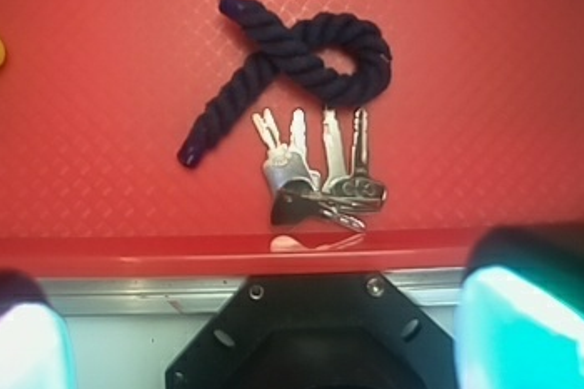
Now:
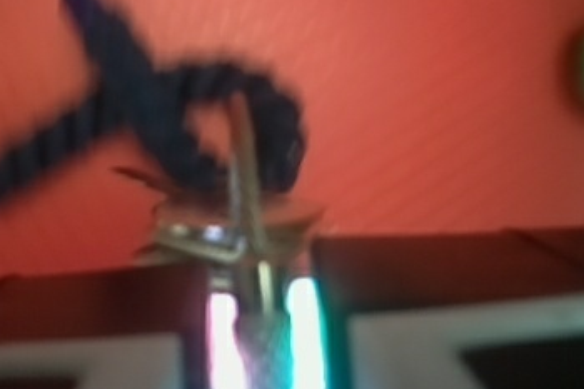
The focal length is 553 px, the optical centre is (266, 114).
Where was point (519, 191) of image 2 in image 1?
[544, 47]
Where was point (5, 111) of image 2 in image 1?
[202, 92]
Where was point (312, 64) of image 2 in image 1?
[376, 8]
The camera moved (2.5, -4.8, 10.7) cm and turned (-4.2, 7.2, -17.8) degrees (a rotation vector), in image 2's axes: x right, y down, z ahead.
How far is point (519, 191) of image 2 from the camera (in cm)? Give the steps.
Same point in image 1: (544, 47)
Lens distortion: small
Without the rotation = (544, 47) rotated by (4.2, -7.2, 17.8) degrees = (477, 85)
Shift in y = 85 − 191 = -106 px
Pixels from centre = 85 − 114 = -29 px
Depth = (focal length × move down − pixels from centre × move ahead) / shift = (553 × (-4.8) − (-29) × 10.7) / (-106) = (-2654.4 − (-310.3)) / (-106) = -2344.1 / (-106) = 22.1 cm
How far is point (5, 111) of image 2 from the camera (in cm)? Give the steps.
Same point in image 1: (202, 92)
Lens distortion: small
Without the rotation = (202, 92) rotated by (4.2, -7.2, 17.8) degrees = (147, 21)
Shift in x = 147 − 5 = 142 px
Pixels from centre = 147 − 266 = -119 px
Depth = (focal length × move right − pixels from centre × move ahead) / shift = (553 × 2.5 − (-119) × 10.7) / 142 = (1382.5 − (-1273.3)) / 142 = 2655.8 / 142 = 18.7 cm
